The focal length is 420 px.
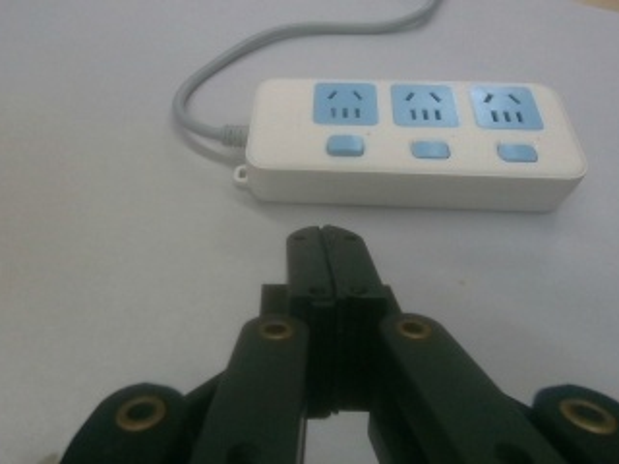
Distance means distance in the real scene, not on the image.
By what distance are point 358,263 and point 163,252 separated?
0.143 meters

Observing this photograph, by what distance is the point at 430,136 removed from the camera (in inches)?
8.53

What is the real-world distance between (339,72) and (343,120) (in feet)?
0.287

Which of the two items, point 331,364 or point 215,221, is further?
point 215,221

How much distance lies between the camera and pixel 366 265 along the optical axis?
0.314 feet

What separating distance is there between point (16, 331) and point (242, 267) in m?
0.109

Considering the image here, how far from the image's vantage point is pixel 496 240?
0.219 meters

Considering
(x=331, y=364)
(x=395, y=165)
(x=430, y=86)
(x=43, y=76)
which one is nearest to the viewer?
(x=331, y=364)

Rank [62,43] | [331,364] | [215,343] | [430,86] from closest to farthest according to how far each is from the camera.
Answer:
[331,364], [215,343], [430,86], [62,43]

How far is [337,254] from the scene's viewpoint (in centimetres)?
10.5

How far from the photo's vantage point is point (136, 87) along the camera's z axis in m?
0.281

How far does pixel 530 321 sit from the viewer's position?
195 mm

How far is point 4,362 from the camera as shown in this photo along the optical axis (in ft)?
0.587

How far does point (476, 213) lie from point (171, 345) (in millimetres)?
168

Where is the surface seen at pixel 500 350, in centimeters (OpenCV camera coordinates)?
(8.3, 5.2, 18.8)

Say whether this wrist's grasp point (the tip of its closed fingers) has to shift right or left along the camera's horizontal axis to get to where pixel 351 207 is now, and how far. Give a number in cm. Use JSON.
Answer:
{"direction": "right", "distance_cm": 2.0}

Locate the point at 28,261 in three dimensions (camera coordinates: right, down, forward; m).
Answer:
(-0.145, 0.015, 0.207)

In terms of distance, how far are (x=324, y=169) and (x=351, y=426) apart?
114 millimetres

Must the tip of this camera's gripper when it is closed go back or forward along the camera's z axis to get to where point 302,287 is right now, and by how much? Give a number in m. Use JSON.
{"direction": "back", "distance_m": 0.026}

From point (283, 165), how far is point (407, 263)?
0.255 feet

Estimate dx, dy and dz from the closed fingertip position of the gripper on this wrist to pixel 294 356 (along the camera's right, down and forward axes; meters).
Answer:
(-0.004, 0.013, -0.046)

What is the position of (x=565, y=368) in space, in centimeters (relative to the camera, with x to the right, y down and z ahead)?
(10.9, 5.8, 18.4)

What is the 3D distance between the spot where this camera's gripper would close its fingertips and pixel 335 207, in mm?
118

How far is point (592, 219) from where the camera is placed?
22.8cm

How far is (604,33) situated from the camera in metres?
0.320

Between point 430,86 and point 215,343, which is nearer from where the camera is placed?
point 215,343
